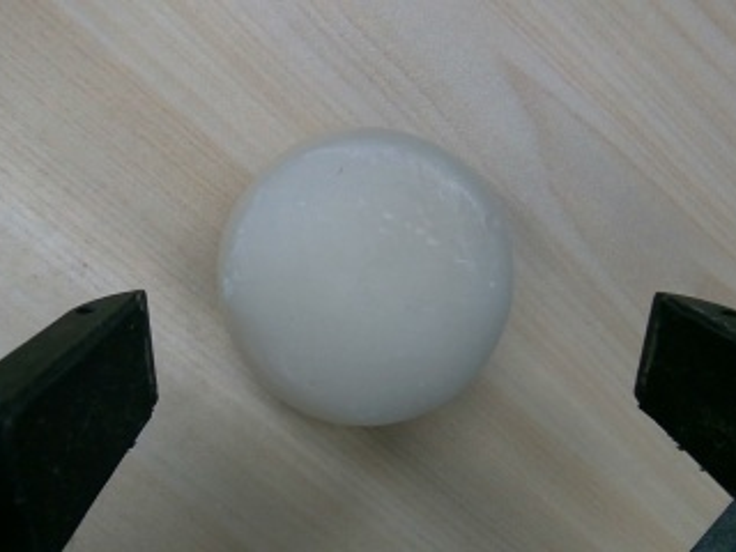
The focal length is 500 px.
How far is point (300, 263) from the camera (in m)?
0.10
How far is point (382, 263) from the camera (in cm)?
10.2
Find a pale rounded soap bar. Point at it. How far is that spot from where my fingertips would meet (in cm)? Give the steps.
Where the fingertips would meet: pixel (390, 304), depth ≈ 11.2 cm
Pale rounded soap bar: pixel (366, 251), depth ≈ 10.1 cm
Ahead = object depth - fingertip depth = 10.1 - 11.2 = -1.1 cm
Right of the fingertips ≈ -0.6 cm
Down from the fingertips ≈ -1.1 cm
Total distance = √(ahead² + right² + down²) = √((-1.1)² + (-0.6)² + (-1.1)²) = 1.7 cm
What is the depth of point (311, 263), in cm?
10.1
